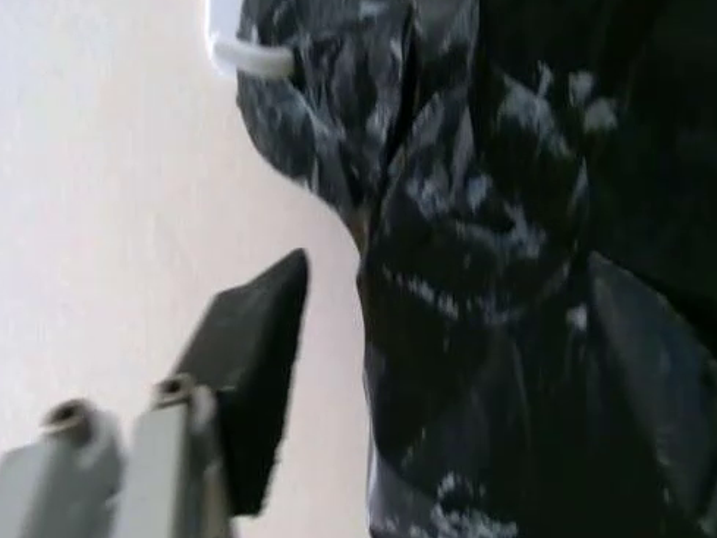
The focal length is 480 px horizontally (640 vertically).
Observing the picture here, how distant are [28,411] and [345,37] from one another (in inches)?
15.03

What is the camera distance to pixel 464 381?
165 mm

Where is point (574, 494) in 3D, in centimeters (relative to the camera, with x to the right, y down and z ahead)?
(7.1, 5.6, 15.0)

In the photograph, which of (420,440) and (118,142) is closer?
(420,440)

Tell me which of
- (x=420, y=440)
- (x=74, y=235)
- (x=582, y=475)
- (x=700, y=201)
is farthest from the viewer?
(x=74, y=235)

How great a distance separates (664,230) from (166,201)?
22.4 cm

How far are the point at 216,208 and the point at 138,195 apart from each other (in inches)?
1.88

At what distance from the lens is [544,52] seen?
0.406 ft

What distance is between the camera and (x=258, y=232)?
237 millimetres

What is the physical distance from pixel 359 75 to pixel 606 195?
0.08 m

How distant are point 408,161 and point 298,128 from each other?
43 millimetres

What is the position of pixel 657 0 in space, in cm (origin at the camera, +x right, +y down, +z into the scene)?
(7.5, -5.1, 11.3)

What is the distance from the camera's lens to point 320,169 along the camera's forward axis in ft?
0.55

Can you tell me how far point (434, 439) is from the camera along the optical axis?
0.572 ft

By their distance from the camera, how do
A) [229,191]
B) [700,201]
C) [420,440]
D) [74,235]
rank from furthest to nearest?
[74,235] → [229,191] → [420,440] → [700,201]

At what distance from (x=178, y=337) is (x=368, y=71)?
0.20 m

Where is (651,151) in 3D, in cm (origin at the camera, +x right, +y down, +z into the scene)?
(8.1, -2.4, 12.5)

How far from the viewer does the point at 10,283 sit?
0.33 m

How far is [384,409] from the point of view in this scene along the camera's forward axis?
0.18 m

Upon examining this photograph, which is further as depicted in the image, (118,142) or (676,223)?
(118,142)

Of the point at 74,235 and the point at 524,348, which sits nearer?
the point at 524,348

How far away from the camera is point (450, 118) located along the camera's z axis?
135 mm

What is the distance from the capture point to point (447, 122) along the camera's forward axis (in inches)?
5.36
